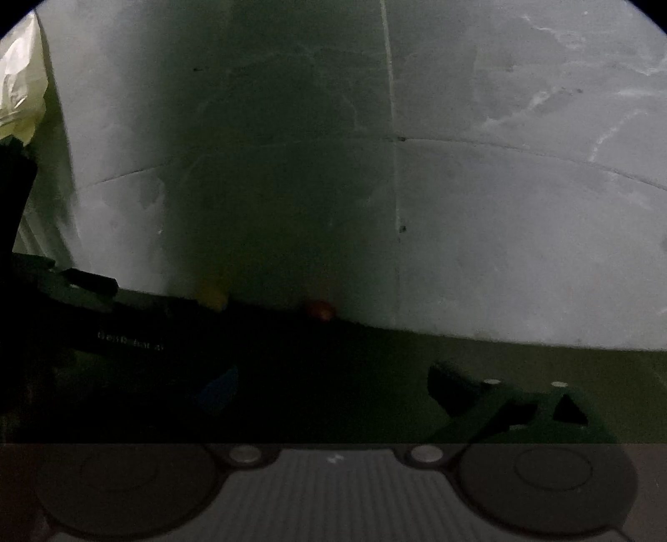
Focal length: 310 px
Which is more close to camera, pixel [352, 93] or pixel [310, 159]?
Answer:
pixel [352, 93]
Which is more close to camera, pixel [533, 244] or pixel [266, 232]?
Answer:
pixel [533, 244]
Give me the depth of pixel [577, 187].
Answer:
125 mm
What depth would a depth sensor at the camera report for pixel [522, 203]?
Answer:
145 mm
